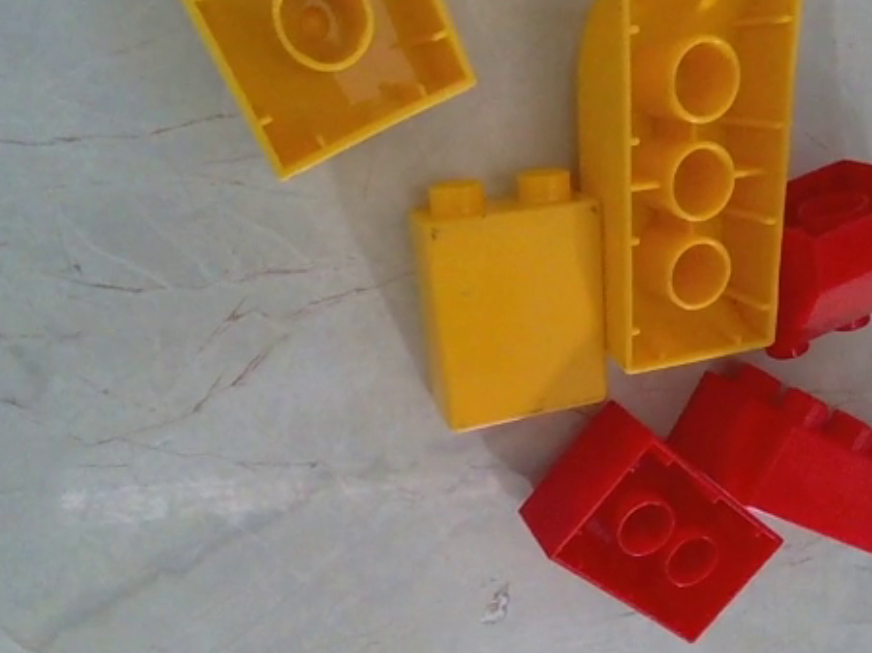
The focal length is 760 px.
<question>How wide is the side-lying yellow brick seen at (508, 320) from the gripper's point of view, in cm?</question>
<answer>I'd say 3.2 centimeters.</answer>
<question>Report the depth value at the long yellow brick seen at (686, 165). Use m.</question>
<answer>0.130 meters, roughly.</answer>
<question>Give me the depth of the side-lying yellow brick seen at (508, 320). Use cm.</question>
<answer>Around 13.4 centimeters.</answer>
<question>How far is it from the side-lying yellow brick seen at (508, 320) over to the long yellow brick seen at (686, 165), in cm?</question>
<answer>It's about 4.1 centimeters.</answer>
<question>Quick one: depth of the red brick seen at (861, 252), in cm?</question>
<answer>The red brick seen at (861, 252) sits about 13.3 centimeters away.</answer>
